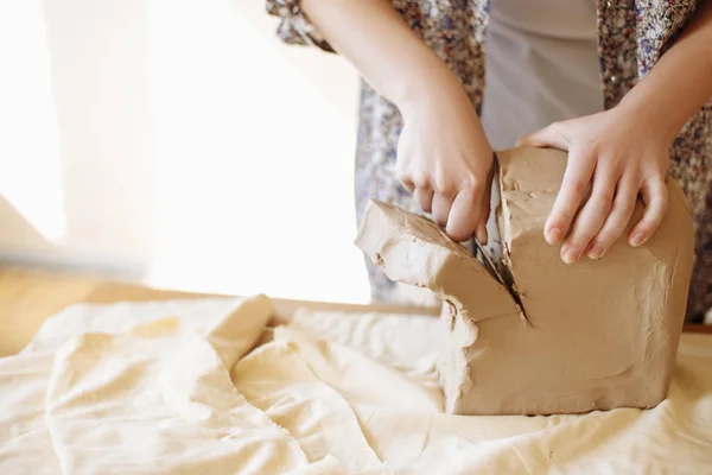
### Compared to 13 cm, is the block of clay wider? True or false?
True.

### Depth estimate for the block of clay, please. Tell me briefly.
Around 103.3 cm.

